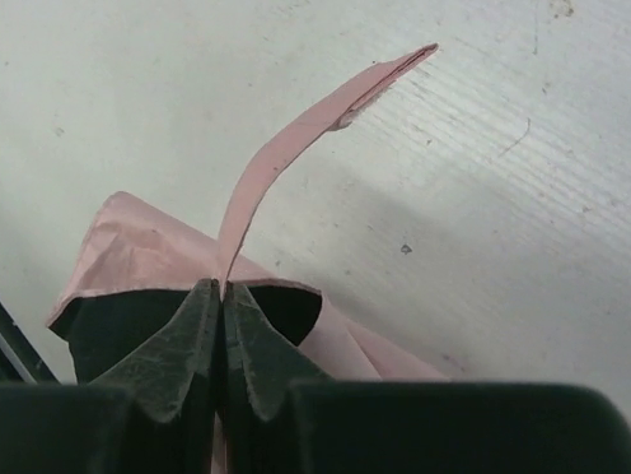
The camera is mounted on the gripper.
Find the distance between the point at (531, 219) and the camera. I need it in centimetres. around 25.5 centimetres
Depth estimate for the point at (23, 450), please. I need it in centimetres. around 2.9 centimetres
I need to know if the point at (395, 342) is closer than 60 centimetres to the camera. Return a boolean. true
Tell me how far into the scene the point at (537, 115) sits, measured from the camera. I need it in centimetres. around 25.5 centimetres
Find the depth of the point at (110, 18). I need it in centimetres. around 35.3 centimetres
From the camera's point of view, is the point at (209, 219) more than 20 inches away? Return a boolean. false
